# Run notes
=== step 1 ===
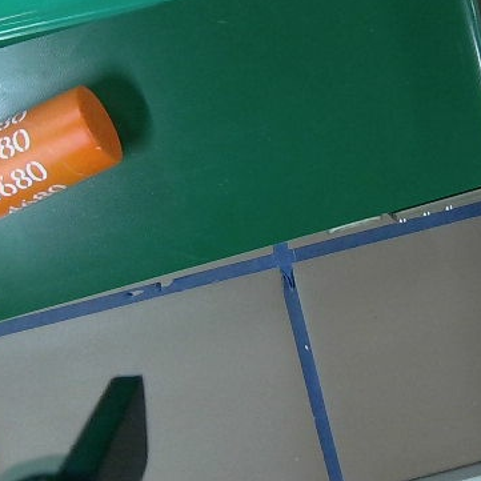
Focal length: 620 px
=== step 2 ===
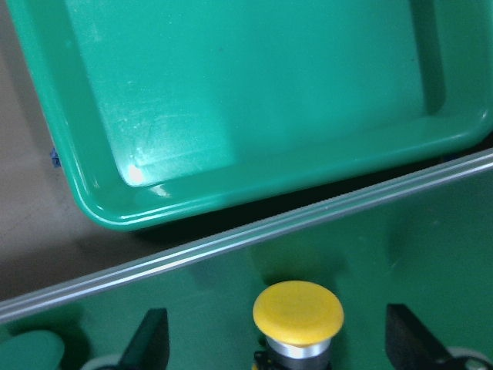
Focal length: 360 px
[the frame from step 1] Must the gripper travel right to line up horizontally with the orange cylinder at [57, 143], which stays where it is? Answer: No.
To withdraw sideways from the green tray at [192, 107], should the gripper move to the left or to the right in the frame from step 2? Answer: Right.
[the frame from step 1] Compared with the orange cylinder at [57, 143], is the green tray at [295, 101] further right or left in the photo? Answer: Right.
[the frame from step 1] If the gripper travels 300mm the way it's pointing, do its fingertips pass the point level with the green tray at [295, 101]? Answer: Yes.
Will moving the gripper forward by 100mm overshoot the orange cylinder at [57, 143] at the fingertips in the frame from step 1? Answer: No.
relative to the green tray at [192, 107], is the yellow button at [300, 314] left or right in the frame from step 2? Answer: Right.
